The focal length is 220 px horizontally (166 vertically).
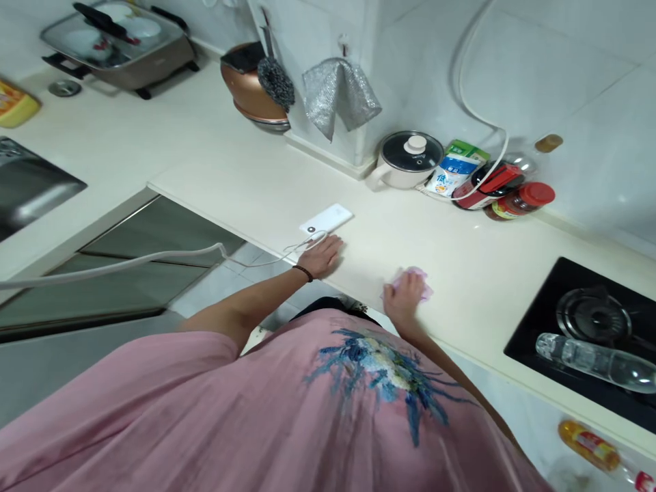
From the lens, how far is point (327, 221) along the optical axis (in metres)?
0.609

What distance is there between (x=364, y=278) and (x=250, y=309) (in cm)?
36.5

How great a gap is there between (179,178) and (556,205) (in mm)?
1100

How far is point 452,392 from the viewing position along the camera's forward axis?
0.666 ft

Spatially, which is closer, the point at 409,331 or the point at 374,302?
the point at 409,331

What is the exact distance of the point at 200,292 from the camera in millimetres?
1529

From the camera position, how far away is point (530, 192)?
46.8 cm

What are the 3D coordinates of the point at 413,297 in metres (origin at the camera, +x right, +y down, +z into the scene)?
(0.212, 0.169, 0.511)

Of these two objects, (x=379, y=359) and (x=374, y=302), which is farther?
(x=374, y=302)

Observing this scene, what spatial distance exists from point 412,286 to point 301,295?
0.991 meters

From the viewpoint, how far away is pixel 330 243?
57.5cm

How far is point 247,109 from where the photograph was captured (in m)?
0.651

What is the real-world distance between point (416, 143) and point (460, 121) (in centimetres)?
12.7

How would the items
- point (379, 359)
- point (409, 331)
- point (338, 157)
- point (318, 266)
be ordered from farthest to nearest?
point (338, 157) > point (318, 266) > point (409, 331) > point (379, 359)

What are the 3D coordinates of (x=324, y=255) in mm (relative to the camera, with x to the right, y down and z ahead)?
(-7, 33, 548)

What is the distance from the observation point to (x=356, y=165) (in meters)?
0.617

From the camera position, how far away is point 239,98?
25.16 inches

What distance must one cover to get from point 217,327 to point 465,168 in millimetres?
728

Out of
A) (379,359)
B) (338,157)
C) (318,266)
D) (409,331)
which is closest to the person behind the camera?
(379,359)

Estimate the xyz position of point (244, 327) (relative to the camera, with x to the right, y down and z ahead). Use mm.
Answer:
(-118, 158, 341)

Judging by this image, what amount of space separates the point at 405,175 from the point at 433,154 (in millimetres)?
101

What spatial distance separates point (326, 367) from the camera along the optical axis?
190 millimetres
